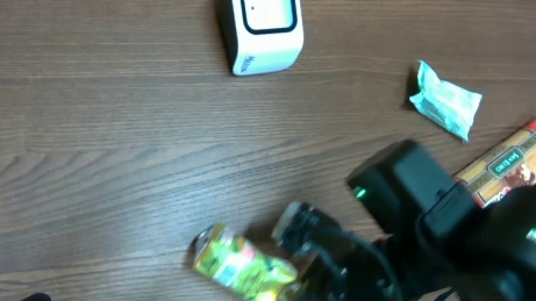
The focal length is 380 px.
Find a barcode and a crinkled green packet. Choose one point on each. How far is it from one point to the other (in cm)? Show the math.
Barcode: pixel (224, 278), depth ≈ 40.2 cm
Crinkled green packet: pixel (444, 101), depth ≈ 56.8 cm
Difference in the image plane ≈ 39.2 cm
Depth difference = 56.8 - 40.2 = 16.6 cm
Straight-line distance = √(difference in the image plane² + depth difference²) = √(39.2² + 16.6²) = 42.6 cm
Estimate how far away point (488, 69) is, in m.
0.651
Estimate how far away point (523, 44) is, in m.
0.691
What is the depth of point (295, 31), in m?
0.465
